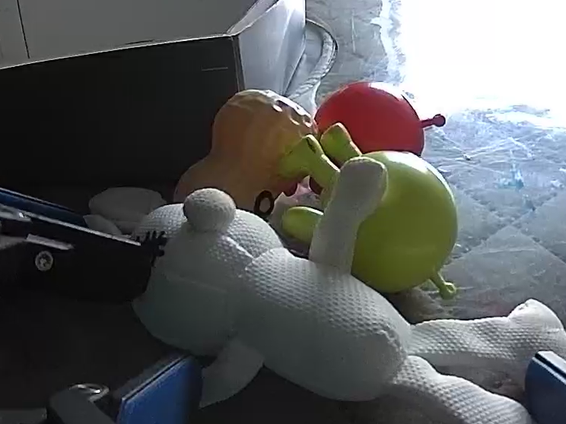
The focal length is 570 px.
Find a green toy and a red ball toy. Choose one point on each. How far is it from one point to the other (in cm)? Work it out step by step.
Green toy: pixel (402, 245), depth ≈ 18.0 cm
Red ball toy: pixel (377, 115), depth ≈ 22.8 cm
Gap across the image ≈ 5.2 cm
Depth gap = 22.8 - 18.0 = 4.8 cm
Total distance = √(gap across the image² + depth gap²) = √(5.2² + 4.8²) = 7.1 cm
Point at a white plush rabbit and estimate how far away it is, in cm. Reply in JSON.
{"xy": [230, 297], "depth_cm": 15.6}
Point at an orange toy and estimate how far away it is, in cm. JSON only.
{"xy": [255, 129], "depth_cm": 20.8}
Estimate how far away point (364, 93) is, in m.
0.233
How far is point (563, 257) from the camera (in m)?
0.221
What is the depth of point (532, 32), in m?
0.430
